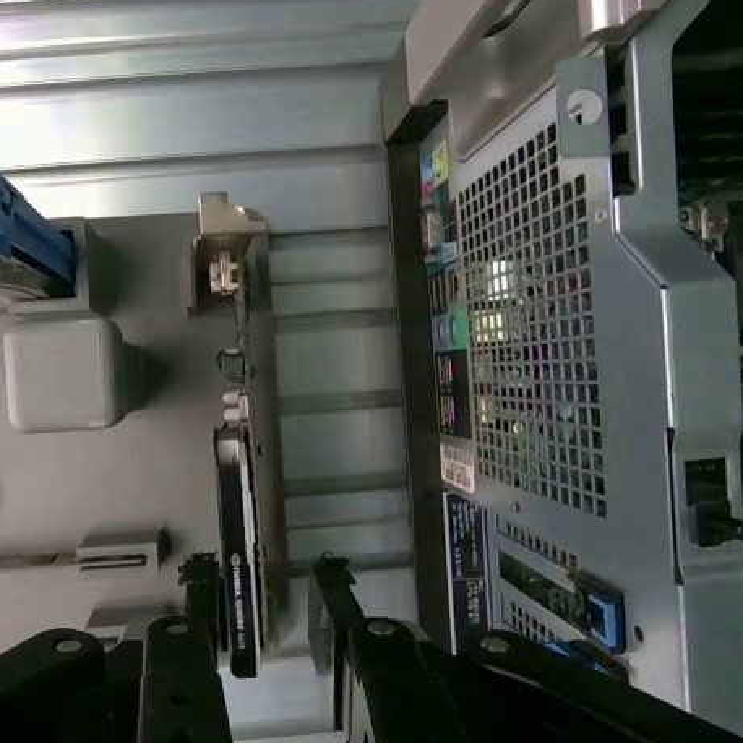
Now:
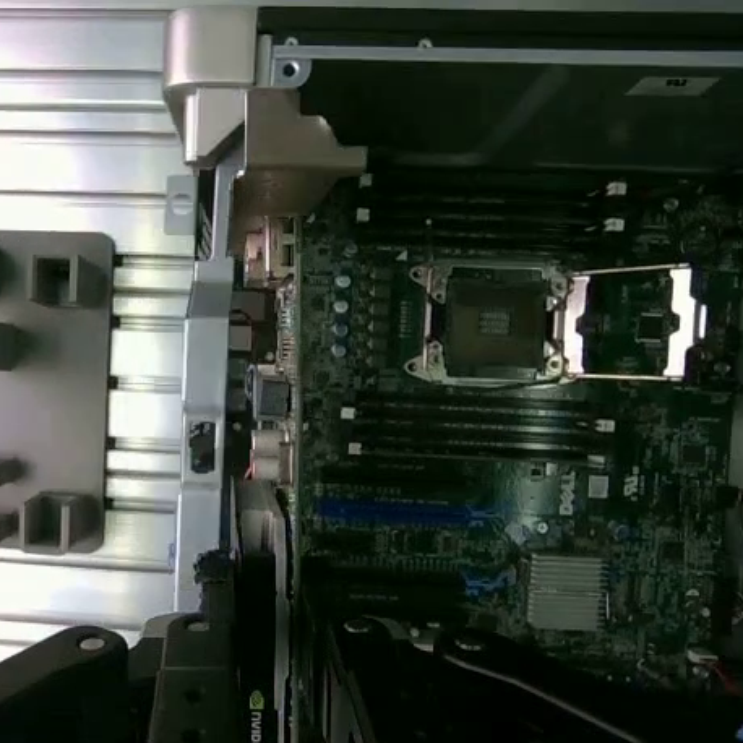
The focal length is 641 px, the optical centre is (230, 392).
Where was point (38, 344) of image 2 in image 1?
[174, 369]
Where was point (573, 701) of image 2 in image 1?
on the gripper
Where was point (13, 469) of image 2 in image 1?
[163, 546]
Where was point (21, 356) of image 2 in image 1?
[155, 387]
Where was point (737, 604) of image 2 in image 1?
out of view
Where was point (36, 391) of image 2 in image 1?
[182, 433]
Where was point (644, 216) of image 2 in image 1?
out of view
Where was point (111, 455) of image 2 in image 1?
[288, 505]
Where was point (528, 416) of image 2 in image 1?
out of view
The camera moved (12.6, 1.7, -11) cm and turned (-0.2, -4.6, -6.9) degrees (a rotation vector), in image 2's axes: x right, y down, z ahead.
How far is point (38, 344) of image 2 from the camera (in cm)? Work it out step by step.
Same point in image 1: (174, 369)
Lens distortion: small
Corrected for the turn = (174, 369) rotated by (0.2, 4.6, 6.9) degrees = (229, 363)
Parallax in x = 229 - 38 = 191 px
Pixels from centre = 229 - 230 = -1 px
Depth = (focal length × move right - pixels from centre × move ahead) / parallax = (641 × 12.6 - (-1) × (-11)) / 191 = (8076.6 - 11) / 191 = 8065.6 / 191 = 42.2 cm
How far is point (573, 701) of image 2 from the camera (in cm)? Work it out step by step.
Same point in image 1: it moves with the camera, so can't triangulate
Estimated depth ≈ 8.4 cm
